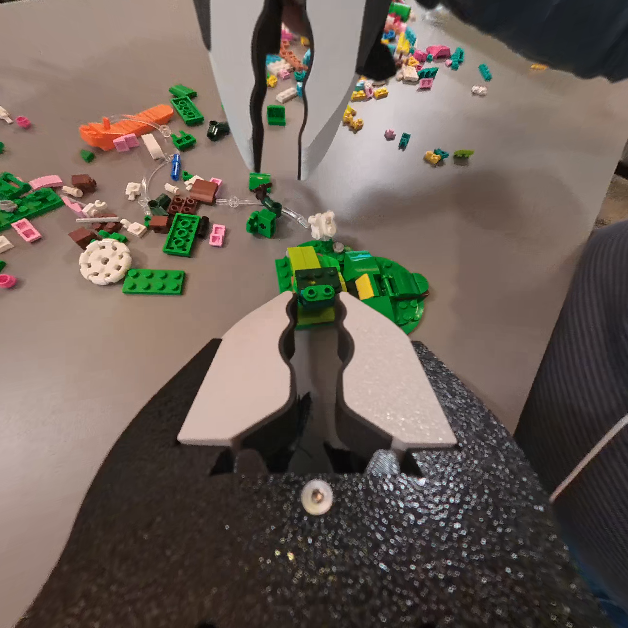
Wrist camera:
Input: Looking at this photo, is the spot at <162, 284> farther from the camera than the spot at <465, 78>? Write 1 for yes and 0 for no.
Output: 0
Input: If you measured straight from the spot at <162, 284> to the spot at <471, 113> with a ruler, what would you get (centimeters)? Roughly is fine.
Output: 37 cm
Input: Depth check: which is nearer the camera, the spot at <471, 113> or the spot at <110, 392>?
Output: the spot at <110, 392>
Input: Find the depth of the spot at <20, 557>. Measure in centimeters. Roughly is fine.
Output: 10 cm
Input: How far away from the viewer does the spot at <321, 443> sit (centimeters)? Roughly is fine.
Output: 14 cm
Input: Can you tell if the spot at <466, 416> is more than 4 cm away from the camera? Write 1 for yes and 0 for no.
Output: 1
Input: What is the direct line distance between the spot at <466, 416> and the spot at <321, 443> (centimeters)? Roughly is fine.
Output: 9 cm
